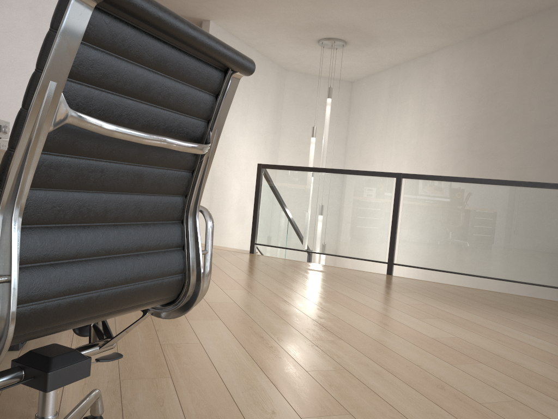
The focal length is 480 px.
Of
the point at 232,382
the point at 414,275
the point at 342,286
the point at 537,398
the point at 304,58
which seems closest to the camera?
the point at 232,382

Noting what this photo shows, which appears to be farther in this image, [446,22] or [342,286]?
[446,22]

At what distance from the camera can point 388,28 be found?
5559mm

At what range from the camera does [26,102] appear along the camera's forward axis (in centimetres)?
66

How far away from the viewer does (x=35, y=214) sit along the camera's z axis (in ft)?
2.44

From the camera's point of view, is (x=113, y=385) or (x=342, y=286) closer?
(x=113, y=385)

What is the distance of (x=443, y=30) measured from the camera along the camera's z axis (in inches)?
215

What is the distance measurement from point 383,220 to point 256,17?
9.16ft

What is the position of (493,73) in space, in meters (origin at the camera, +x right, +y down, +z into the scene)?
(2.34, -1.48, 5.26)

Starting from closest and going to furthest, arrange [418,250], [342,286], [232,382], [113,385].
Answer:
[113,385], [232,382], [342,286], [418,250]

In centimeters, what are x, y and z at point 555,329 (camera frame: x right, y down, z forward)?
(176, 76, 307)

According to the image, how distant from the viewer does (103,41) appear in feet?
2.40

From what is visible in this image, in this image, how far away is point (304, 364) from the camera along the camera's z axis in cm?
204

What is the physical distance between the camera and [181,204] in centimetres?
107

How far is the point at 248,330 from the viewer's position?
2449 millimetres

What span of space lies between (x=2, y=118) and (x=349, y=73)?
19.9 ft

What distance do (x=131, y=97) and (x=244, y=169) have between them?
20.2 feet

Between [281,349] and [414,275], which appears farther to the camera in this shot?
[414,275]

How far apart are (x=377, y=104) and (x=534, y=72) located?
291 cm

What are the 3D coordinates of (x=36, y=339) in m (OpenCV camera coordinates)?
(-1.02, 0.55, 2.04)

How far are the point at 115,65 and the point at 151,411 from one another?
3.71 ft

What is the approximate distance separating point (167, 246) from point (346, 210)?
13.2 feet

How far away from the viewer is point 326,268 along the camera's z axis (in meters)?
4.81
